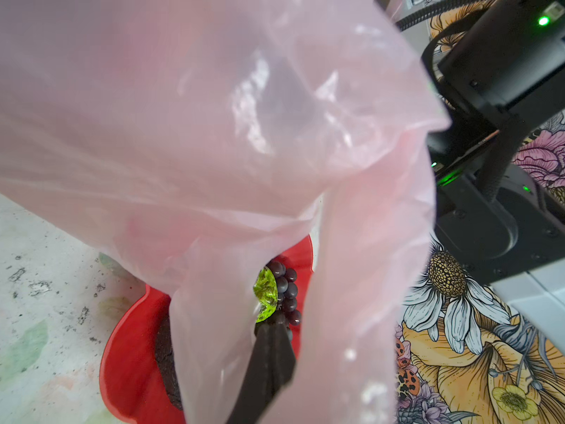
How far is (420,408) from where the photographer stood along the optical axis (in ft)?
2.130

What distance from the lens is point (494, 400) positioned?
558 mm

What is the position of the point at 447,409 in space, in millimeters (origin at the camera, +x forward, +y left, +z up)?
(612, -401, -449)

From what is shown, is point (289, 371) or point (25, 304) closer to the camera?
point (289, 371)

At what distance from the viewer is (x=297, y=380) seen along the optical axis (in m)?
0.069

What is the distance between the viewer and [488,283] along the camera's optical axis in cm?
18.0

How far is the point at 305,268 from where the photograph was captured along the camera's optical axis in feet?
1.075

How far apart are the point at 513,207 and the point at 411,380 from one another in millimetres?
697

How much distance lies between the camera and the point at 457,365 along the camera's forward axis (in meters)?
0.604

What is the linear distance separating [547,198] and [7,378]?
1.281 feet

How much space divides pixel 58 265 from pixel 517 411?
32.74 inches

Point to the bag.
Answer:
(200, 128)

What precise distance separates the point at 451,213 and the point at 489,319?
0.586m

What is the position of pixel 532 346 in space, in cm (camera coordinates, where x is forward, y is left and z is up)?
(52.5, -51.7, -26.1)

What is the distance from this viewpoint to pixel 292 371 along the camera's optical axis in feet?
0.233

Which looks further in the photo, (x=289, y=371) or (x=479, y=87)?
(x=479, y=87)

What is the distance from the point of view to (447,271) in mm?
629

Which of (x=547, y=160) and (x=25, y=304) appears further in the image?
(x=547, y=160)
